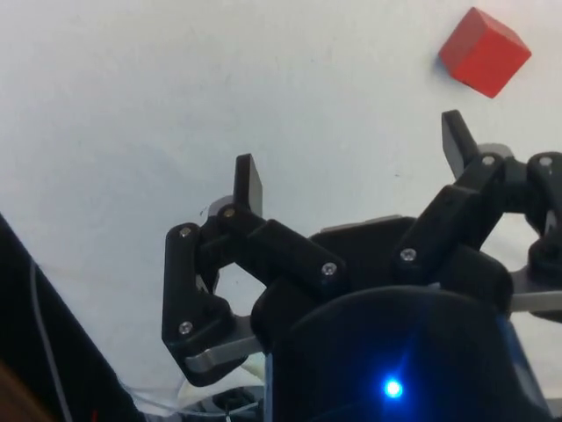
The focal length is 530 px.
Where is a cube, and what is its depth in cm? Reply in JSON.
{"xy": [483, 52], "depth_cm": 43.9}
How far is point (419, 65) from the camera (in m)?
0.500
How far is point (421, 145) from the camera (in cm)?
55.8
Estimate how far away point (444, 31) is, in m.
0.479
